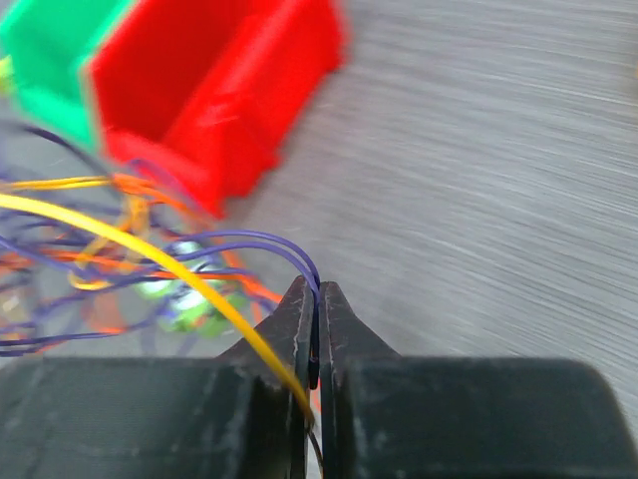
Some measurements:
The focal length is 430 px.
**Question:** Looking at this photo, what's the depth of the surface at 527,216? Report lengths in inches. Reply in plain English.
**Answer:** Maybe 9.6 inches.

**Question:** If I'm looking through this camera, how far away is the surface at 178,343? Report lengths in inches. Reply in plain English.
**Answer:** 11.1 inches.

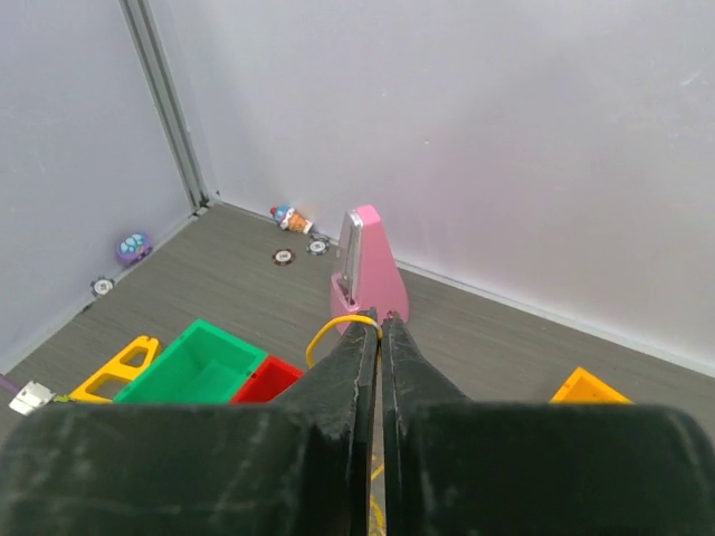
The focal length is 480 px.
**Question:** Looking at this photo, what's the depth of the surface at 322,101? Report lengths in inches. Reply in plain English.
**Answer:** Maybe 28.4 inches.

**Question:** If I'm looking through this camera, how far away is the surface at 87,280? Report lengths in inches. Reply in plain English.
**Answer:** 34.0 inches.

